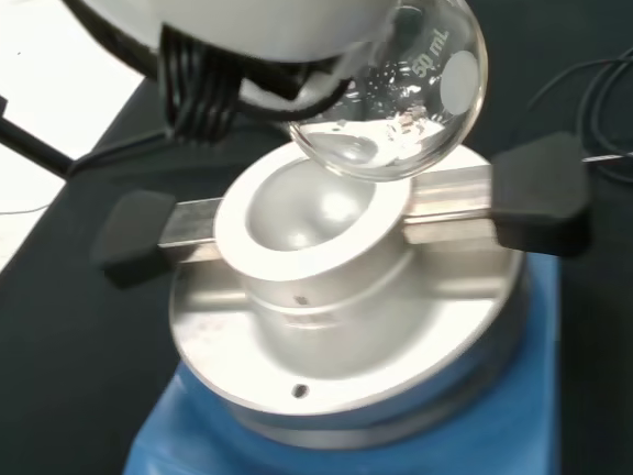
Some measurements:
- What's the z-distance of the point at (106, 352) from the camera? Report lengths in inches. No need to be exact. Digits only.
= 15
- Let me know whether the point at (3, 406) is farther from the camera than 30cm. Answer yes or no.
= Yes.
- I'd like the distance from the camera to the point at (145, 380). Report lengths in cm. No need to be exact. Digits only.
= 35
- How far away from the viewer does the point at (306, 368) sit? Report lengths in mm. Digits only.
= 227
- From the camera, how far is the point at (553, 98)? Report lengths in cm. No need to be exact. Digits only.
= 38
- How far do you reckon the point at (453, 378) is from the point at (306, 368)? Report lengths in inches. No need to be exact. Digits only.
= 2
